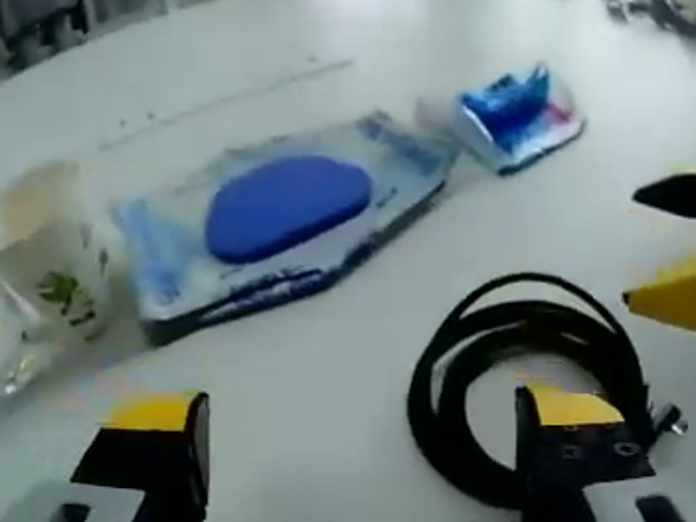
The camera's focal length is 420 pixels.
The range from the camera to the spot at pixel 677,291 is 10 cm.
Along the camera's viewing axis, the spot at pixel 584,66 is 43 cm out.
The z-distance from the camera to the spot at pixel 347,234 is 24 cm.
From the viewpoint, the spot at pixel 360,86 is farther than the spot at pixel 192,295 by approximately 19 cm.
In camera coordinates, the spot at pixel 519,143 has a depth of 30 cm.
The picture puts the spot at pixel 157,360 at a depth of 19 cm.
